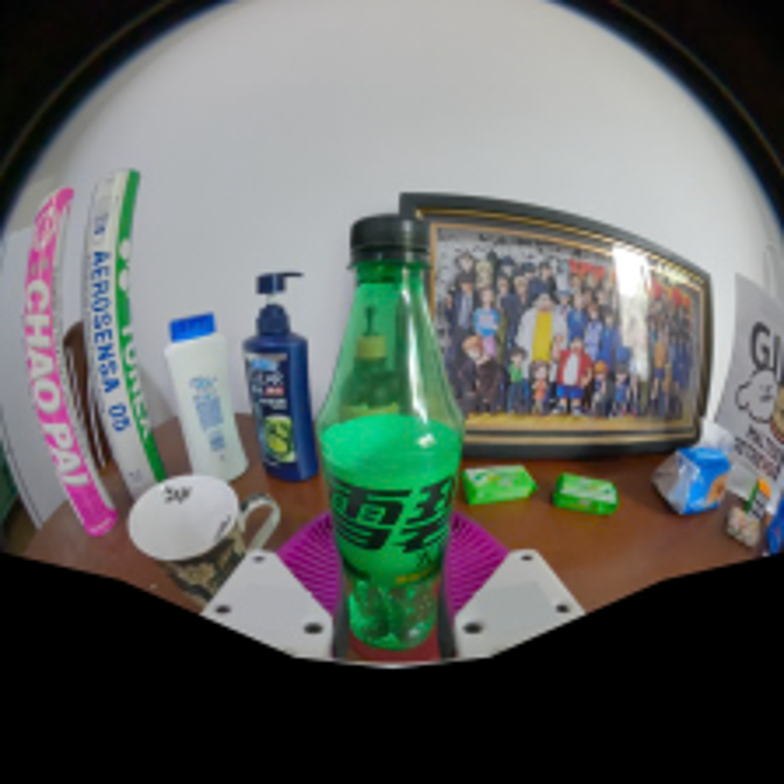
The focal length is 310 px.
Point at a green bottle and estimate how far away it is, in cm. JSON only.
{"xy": [390, 425], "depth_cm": 8.9}
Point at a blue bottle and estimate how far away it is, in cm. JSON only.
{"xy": [274, 358], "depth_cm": 29.8}
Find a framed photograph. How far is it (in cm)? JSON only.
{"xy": [558, 334], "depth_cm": 36.9}
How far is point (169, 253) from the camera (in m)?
0.441
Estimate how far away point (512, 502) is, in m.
0.321
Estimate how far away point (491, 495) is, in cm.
31.9
